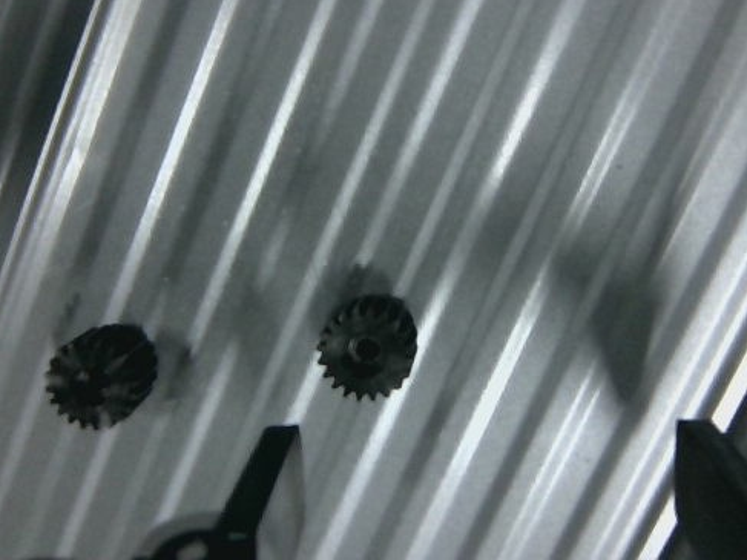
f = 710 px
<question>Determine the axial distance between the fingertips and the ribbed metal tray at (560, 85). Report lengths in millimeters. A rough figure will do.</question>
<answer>7</answer>
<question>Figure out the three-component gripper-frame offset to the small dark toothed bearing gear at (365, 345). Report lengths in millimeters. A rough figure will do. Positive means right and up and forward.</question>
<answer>-26, 24, -1</answer>
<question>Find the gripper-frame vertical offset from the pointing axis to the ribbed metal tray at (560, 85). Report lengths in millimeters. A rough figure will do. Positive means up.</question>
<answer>81</answer>
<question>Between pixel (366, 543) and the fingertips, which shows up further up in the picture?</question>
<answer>the fingertips</answer>
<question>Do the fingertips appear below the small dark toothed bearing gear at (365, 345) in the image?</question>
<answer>yes</answer>
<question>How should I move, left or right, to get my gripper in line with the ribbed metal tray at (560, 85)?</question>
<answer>right</answer>
